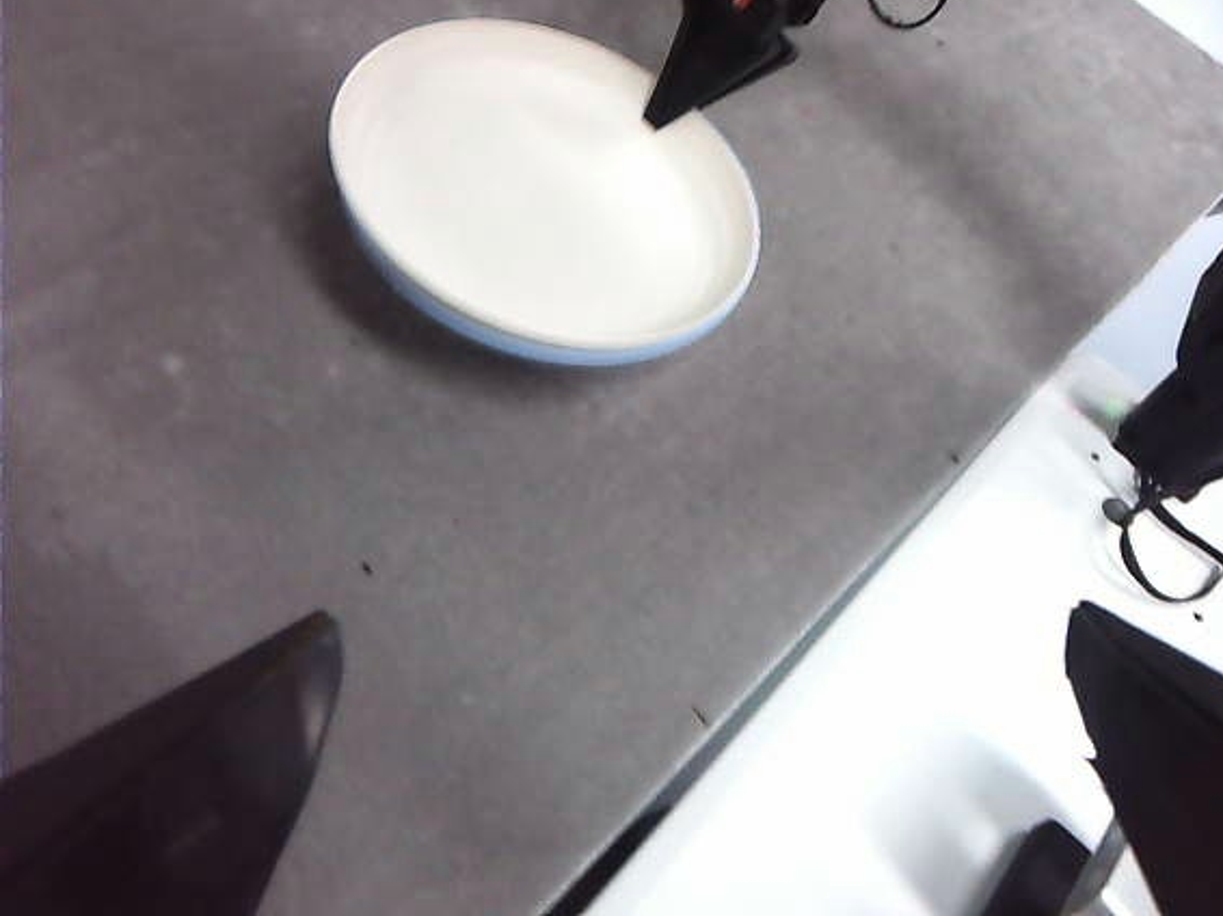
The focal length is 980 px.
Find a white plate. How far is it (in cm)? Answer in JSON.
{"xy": [569, 234], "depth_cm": 54.0}
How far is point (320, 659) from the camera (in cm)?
11.6
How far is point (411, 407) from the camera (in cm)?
47.8
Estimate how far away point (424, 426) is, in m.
0.474
